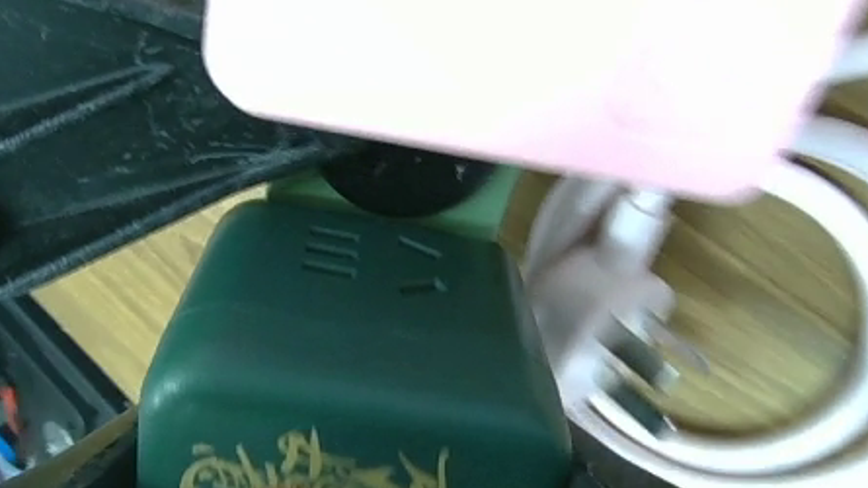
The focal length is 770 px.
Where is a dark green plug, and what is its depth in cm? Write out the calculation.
Pixel: (346, 401)
Opposite edges: (140, 412), (571, 471)
Apparent size = sqrt((571 - 140)**2 + (471 - 412)**2) = 435 px
Physical size ~ 5.6 cm
Distance from the camera = focal length * physical size / apparent size = 770 * 5.6 / 435 = 9.9 cm
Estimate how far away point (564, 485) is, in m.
0.103
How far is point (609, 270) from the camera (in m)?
0.174
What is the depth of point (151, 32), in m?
0.115
